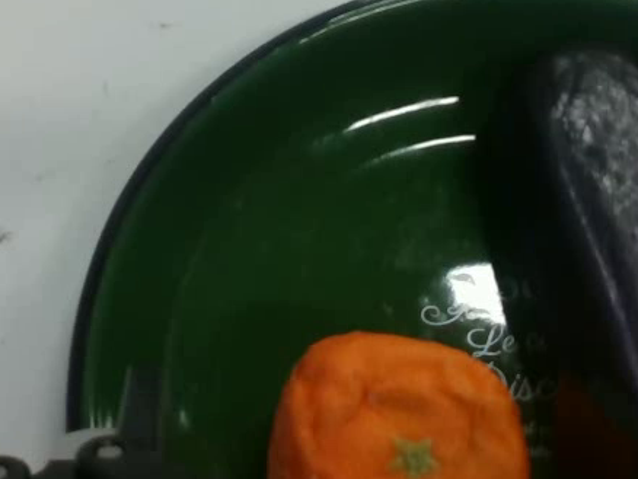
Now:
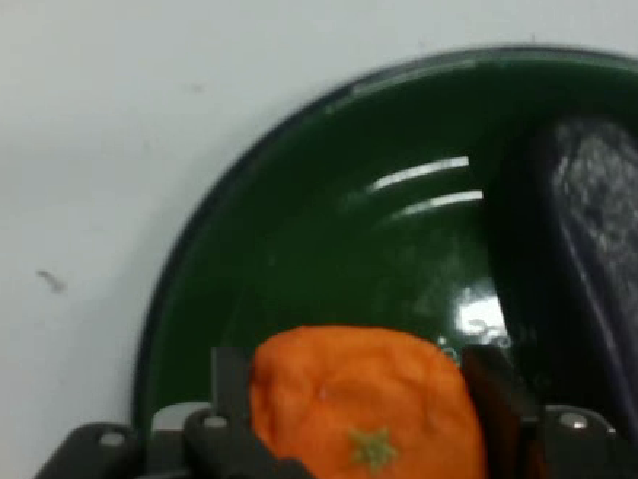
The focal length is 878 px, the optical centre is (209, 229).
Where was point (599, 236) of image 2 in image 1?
[602, 178]
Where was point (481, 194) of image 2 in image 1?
[472, 136]
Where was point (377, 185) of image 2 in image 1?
[356, 128]
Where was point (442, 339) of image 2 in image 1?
[425, 298]
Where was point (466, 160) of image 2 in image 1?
[455, 99]
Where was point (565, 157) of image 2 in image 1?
[565, 93]
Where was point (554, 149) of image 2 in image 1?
[552, 83]
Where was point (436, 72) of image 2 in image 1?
out of view
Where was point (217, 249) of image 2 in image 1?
[176, 195]
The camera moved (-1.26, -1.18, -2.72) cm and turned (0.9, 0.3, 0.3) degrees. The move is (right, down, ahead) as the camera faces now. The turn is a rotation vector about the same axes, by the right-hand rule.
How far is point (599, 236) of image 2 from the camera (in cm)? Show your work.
Same point in image 1: (602, 178)
Lens distortion: small
Without the rotation = (602, 178) rotated by (-0.9, -0.3, -0.3) degrees = (596, 190)
Disparity in y = 190 − 236 = -46 px
Pixels from centre = 190 − 229 = -39 px
Depth = (focal length × move down − pixels from centre × move ahead) / disparity = (878 × (-1.18) − (-39) × (-2.72)) / (-46) = (-1036.04 − 106.08) / (-46) = -1142.12 / (-46) = 24.8 cm
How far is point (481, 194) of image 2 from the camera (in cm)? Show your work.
Same point in image 1: (472, 136)
Lens distortion: small
Without the rotation = (472, 136) rotated by (-0.9, -0.3, -0.3) degrees = (466, 149)
Disparity in y = 149 − 194 = -45 px
Pixels from centre = 149 − 229 = -80 px
Depth = (focal length × move down − pixels from centre × move ahead) / disparity = (878 × (-1.18) − (-80) × (-2.72)) / (-45) = (-1036.04 − 217.6) / (-45) = -1253.64 / (-45) = 27.9 cm
